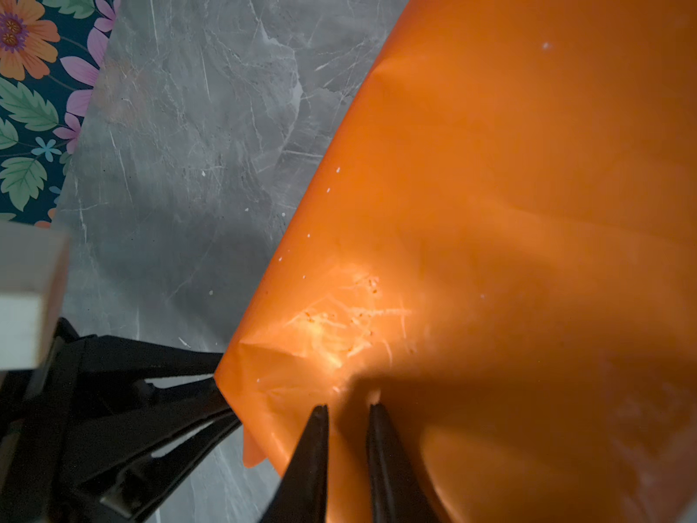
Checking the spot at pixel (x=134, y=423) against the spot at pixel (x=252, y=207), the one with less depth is the spot at pixel (x=134, y=423).
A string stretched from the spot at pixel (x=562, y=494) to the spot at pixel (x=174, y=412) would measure 0.14 metres.
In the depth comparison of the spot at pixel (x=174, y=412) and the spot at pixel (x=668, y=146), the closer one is the spot at pixel (x=668, y=146).
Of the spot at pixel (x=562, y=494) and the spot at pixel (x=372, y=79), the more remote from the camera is the spot at pixel (x=372, y=79).
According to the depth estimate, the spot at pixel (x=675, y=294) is 0.07 metres from the camera.
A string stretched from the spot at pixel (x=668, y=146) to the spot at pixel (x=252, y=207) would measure 0.23 metres.
